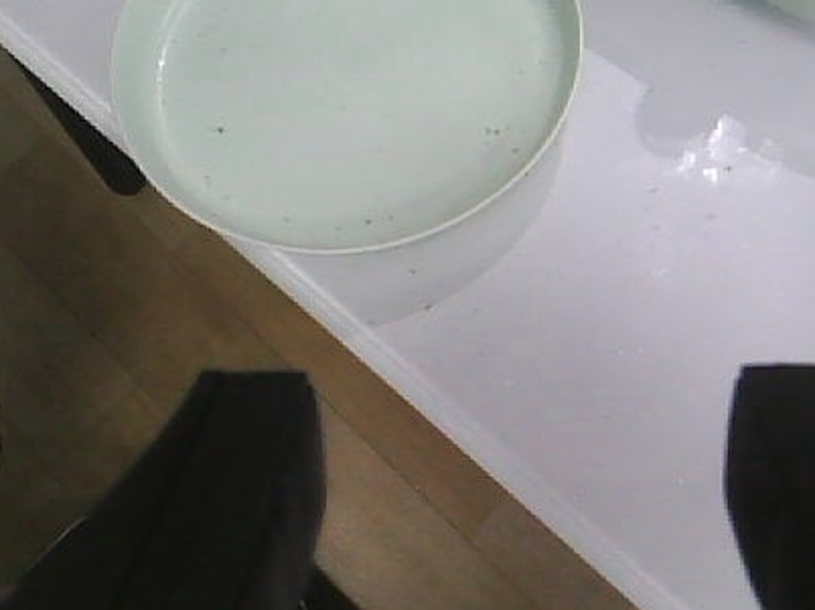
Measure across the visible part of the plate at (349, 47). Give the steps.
Real span ≈ 18.4 cm
Edges: (114, 56), (578, 56)
Span in the image = 578 - 114 = 464 px
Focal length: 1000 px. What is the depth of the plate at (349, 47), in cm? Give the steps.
Depth = focal length * real span / span in the image = 1000 * 18.4 / 464 = 39.7 cm
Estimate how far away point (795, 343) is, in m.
0.357
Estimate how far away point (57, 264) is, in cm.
124.6
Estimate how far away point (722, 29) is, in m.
0.415
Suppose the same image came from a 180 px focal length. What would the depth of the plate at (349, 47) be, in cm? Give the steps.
Depth = focal length * real span / span in the image = 180 * 18.4 / 464 = 7.1 cm
